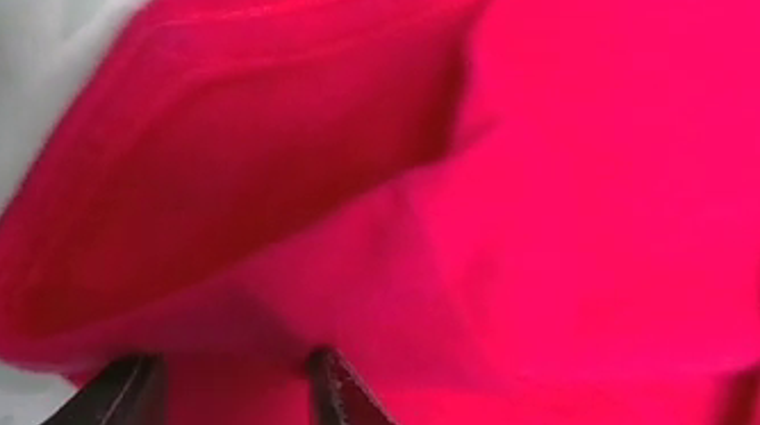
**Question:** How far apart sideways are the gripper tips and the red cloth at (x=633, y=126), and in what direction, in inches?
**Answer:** 2.9 to the right

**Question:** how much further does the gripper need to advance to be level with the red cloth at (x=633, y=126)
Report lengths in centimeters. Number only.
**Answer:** 4.2

